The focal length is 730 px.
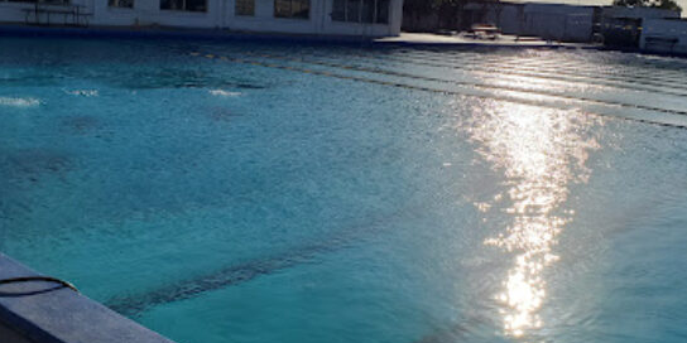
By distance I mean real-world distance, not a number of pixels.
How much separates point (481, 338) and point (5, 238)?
10.3 feet

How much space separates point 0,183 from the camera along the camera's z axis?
619cm

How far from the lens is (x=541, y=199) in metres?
6.64

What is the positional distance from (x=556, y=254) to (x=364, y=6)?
98.5 feet

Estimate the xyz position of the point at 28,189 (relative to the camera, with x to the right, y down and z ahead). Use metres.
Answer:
(-2.54, 0.14, 6.06)

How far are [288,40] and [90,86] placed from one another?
15.5 meters

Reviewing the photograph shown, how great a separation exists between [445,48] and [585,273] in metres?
26.3

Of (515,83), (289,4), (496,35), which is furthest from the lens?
(496,35)

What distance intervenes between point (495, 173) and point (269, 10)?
23.9 meters

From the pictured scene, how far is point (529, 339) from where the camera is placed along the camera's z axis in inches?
152

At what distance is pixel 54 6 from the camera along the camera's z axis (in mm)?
24252

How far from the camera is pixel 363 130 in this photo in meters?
9.72

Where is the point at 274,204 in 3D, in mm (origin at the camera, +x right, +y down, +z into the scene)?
(-562, 274, 6071)

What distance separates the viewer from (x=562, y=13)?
47.7 metres

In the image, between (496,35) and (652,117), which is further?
(496,35)

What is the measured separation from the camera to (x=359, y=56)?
2312 cm

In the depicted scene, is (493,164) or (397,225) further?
(493,164)

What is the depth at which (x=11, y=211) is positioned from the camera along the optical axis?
18.0ft

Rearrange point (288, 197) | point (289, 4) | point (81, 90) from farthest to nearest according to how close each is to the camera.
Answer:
point (289, 4) > point (81, 90) > point (288, 197)

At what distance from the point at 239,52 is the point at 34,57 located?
21.5 ft

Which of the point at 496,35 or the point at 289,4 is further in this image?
the point at 496,35

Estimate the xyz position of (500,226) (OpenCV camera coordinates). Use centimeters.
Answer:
(125, 44, 578)

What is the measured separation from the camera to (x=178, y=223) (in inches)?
215
